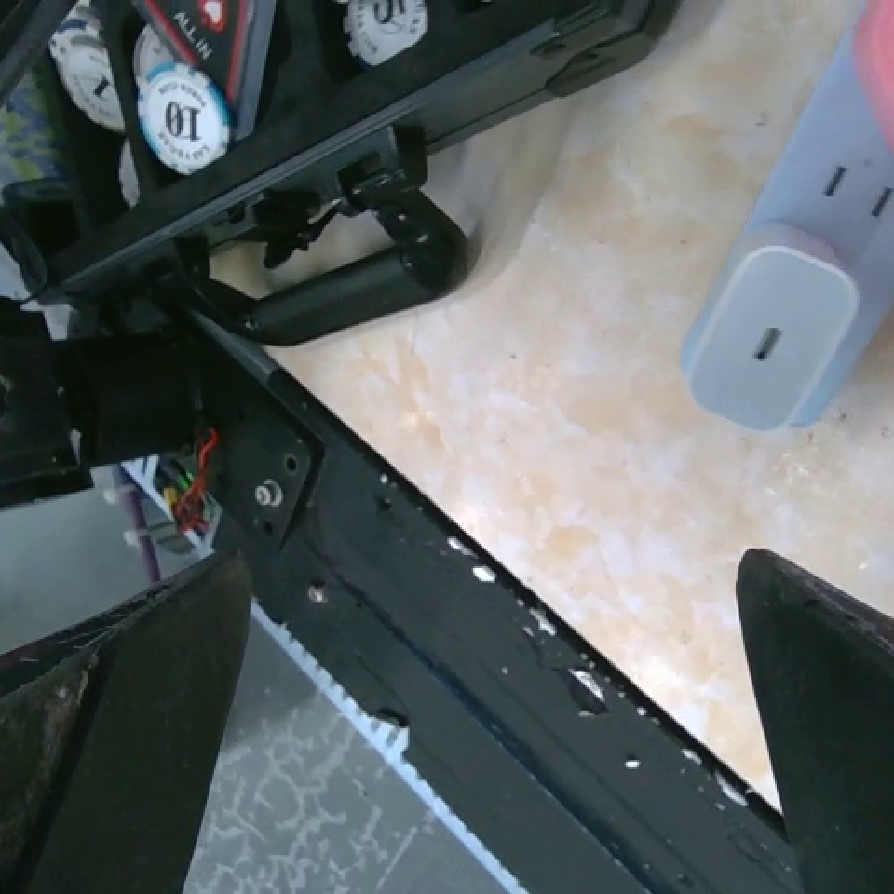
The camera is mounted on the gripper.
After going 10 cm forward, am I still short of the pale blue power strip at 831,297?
no

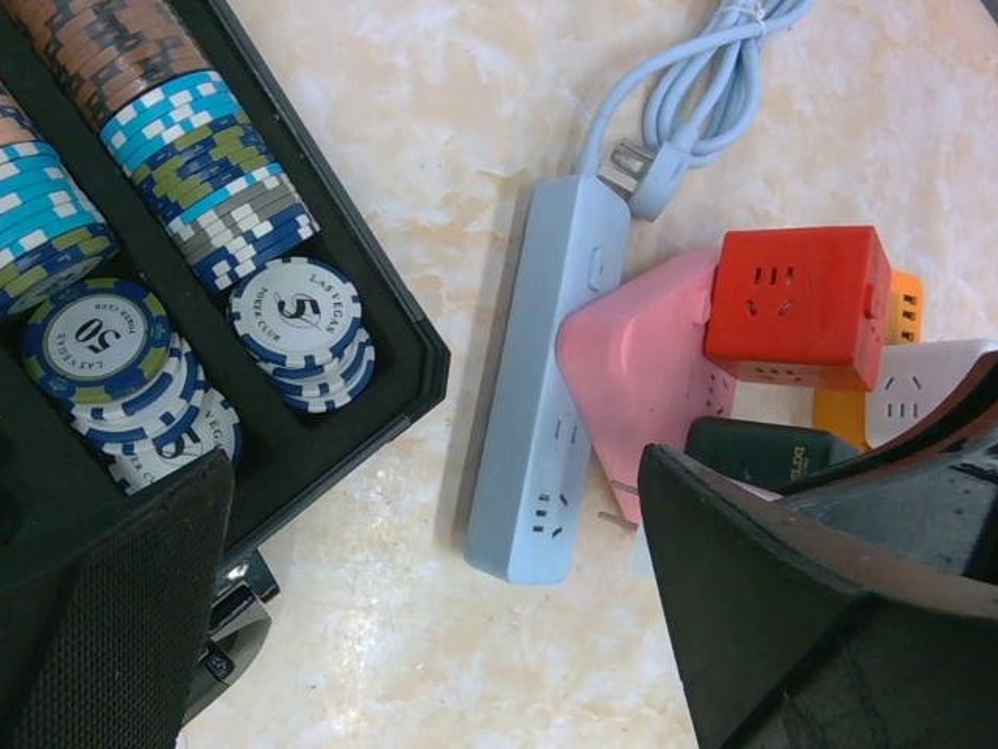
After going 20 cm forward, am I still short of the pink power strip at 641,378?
no

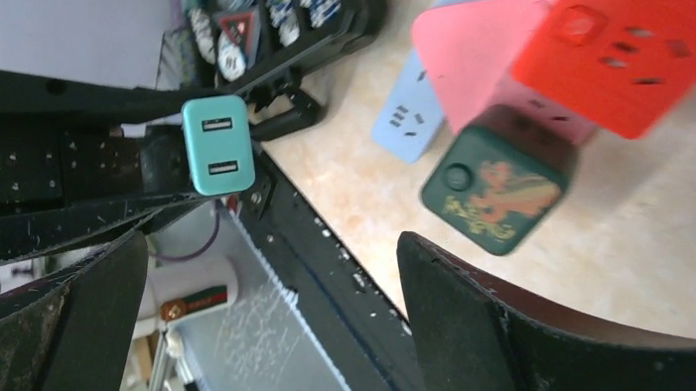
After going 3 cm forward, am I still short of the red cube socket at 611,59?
yes

